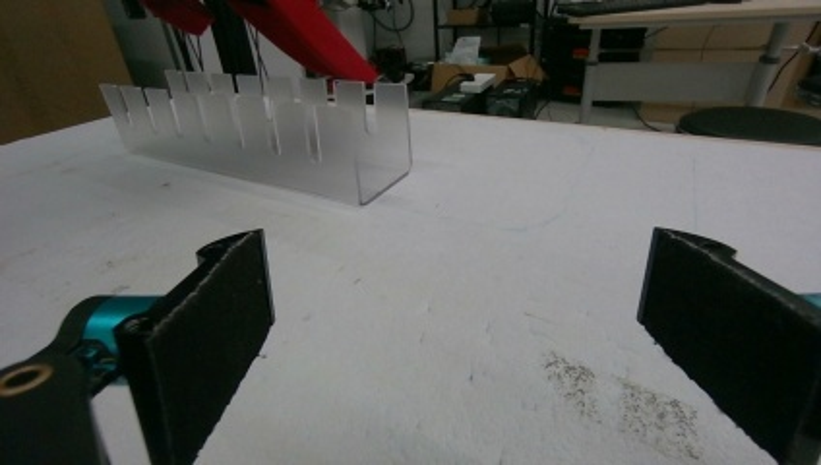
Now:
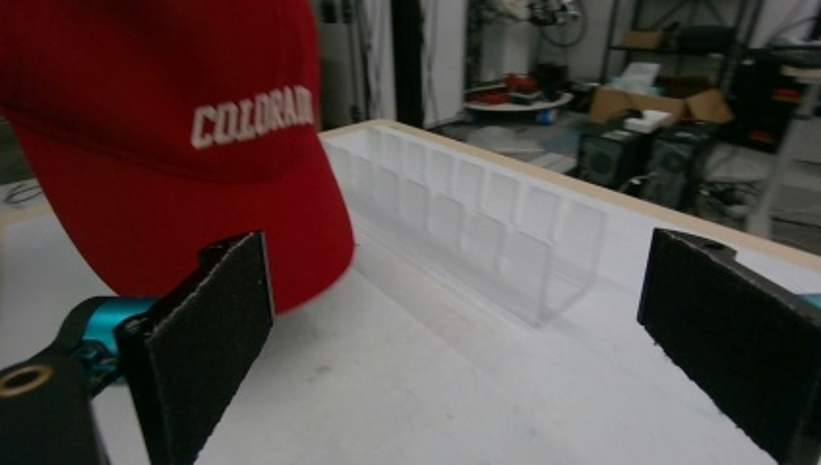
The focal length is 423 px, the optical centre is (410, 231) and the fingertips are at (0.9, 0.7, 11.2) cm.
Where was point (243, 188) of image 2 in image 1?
out of view
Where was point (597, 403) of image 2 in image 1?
[421, 246]
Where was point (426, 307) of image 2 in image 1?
[246, 215]
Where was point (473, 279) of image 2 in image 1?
[294, 182]
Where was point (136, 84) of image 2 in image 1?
out of view
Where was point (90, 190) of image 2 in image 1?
out of view
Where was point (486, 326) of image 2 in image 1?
[310, 216]
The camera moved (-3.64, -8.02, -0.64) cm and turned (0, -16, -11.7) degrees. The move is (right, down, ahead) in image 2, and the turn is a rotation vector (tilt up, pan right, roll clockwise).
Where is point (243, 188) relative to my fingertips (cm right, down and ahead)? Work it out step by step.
Match in image 1: out of view, so can't triangulate
Estimated depth ≈ 20.0 cm
Right of the camera = (x − centre x) × depth / focal length = (243 − 410) × 20.0 / 423 = -7.9 cm
Down from the camera = (y − centre y) × depth / focal length = (188 − 231) × 20.0 / 423 = -2.0 cm
From the fingertips = (right, down, depth) − fingertips = (-7.9, -2.0, 20.0) − (0.9, 0.7, 11.2) = (-8.8, -2.7, 8.8) cm
Would closing now pinch that exact spot? no
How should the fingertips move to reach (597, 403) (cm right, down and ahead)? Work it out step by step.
Match in image 1: (421, 246)
Lens distortion: small
Corrected for the turn = (421, 246) rotated by (0, 16, 11.7) degrees = (539, 261)
Disparity in y = 261 − 403 = -142 px
Pixels from centre = 261 − 231 = 30 px
Depth = (focal length × move down − pixels from centre × move ahead) / disparity = (423 × (-8.02) − 30 × (-0.64)) / (-142) = (-3392.46 − (-19.2)) / (-142) = -3373.26 / (-142) = 23.8 cm
Right of the camera ≈ 10.6 cm
Down from the camera ≈ 9.8 cm
From the fingertips = (right, down, depth) − fingertips = (10.6, 9.8, 23.8) − (0.9, 0.7, 11.2) = (9.7, 9.1, 12.6) cm
Would closing now pinch that exact spot? no
